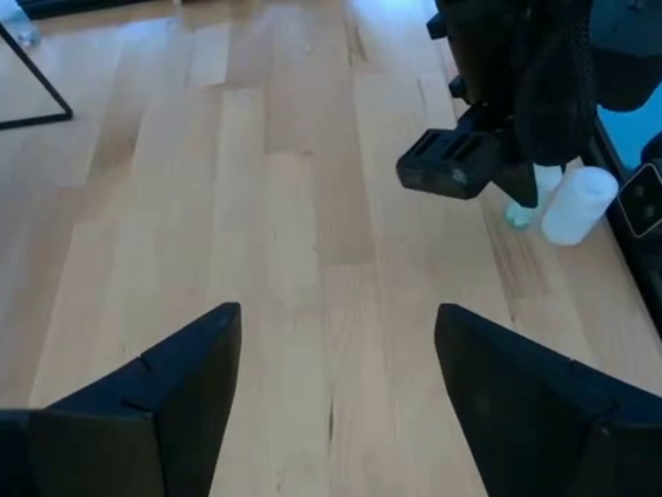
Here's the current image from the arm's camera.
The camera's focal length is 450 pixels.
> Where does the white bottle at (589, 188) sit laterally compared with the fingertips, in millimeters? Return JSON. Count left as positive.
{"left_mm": -190}
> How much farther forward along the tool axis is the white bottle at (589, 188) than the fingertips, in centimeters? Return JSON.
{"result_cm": 20.6}
